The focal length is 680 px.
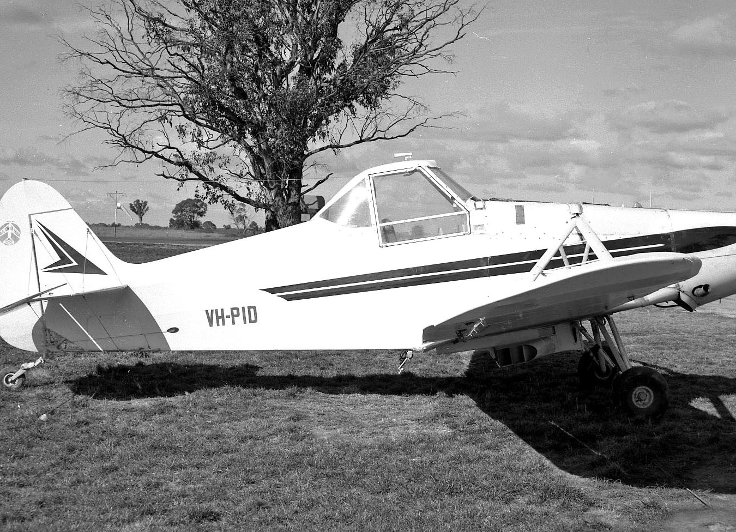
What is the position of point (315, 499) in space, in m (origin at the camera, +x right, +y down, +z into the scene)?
(-0.40, 1.76, 5.16)

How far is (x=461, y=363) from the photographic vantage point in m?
10.3

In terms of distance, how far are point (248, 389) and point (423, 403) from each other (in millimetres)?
2180

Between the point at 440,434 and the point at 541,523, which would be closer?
the point at 541,523

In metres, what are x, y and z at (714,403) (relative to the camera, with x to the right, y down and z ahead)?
(4.01, 1.59, 7.78)

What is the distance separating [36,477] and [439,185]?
180 inches

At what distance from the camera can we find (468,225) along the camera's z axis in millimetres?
7116

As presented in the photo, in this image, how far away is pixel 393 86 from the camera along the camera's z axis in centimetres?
1792

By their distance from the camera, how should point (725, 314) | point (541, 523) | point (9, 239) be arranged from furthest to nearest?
point (725, 314)
point (9, 239)
point (541, 523)

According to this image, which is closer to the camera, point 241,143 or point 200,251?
point 200,251

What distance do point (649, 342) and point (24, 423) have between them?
31.7 ft

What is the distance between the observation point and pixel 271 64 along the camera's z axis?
1716cm

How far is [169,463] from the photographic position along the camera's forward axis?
588 cm

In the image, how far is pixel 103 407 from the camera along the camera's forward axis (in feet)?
24.8

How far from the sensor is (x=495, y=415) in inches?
293

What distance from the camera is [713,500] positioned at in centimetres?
516

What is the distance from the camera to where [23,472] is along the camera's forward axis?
18.4 feet

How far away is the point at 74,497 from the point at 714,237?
6738mm

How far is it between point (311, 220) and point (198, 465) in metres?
2.95

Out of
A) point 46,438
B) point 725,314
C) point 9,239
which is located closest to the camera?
point 46,438

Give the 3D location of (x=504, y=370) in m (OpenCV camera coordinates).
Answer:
(1.96, 1.50, 9.71)

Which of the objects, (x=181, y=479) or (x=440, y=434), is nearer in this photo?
(x=181, y=479)

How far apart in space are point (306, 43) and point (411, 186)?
444 inches
